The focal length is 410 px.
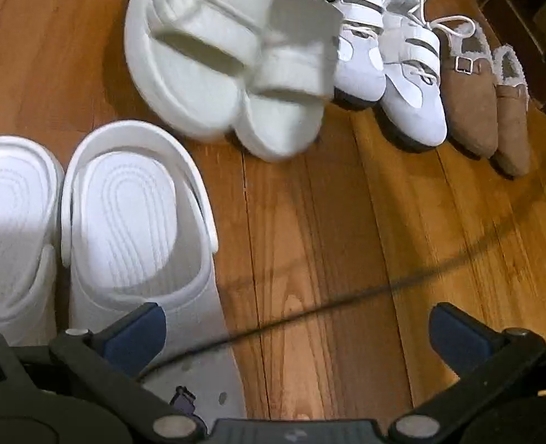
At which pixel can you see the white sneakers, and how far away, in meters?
(392, 56), 0.451 meters

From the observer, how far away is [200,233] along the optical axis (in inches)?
8.98

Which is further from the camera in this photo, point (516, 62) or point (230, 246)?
point (516, 62)

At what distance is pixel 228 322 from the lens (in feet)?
0.946

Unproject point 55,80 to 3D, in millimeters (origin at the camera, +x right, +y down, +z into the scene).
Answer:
(-190, -121, 307)

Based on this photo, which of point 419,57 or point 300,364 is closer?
point 300,364

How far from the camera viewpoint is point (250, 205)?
339 millimetres

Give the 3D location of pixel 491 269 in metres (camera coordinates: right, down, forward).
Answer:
(0.262, 0.058, 0.445)

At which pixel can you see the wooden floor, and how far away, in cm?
(13,6), 31.6 cm

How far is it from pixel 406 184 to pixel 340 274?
5.98 inches

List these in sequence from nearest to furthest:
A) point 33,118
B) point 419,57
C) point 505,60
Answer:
point 33,118
point 419,57
point 505,60

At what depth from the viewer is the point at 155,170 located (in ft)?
0.808

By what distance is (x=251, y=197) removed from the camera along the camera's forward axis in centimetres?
34.3

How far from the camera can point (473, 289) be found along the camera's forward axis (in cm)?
41.6

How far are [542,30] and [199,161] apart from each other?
99.3 centimetres

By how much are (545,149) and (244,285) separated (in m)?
0.693

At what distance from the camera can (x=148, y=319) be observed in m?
0.121

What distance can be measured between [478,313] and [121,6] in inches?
19.97

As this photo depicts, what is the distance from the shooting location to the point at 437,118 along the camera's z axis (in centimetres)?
44.9
